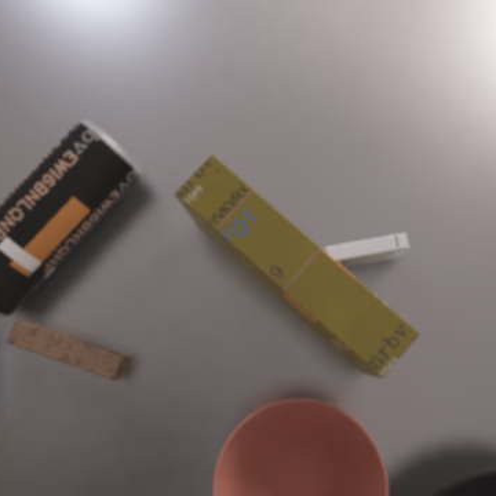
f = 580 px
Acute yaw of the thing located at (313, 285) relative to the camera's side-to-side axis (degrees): 42
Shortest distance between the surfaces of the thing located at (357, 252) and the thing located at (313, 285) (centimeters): 0.4
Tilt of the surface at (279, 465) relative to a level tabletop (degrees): 0
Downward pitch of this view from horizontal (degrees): 79
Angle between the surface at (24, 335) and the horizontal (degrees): 0
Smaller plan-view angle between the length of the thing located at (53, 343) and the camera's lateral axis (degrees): 19
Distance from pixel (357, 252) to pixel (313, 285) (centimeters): 6.5
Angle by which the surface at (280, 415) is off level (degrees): 61
